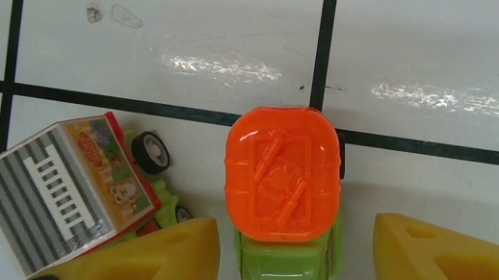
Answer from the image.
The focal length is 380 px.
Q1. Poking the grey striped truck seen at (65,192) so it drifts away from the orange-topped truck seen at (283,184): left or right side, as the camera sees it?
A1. right

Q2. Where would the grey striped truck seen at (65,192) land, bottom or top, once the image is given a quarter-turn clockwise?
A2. top

